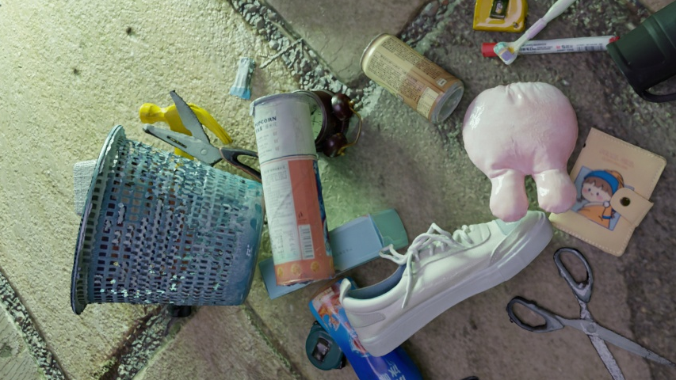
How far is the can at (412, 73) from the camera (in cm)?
84.9
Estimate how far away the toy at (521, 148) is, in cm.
77.4
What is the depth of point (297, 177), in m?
0.80
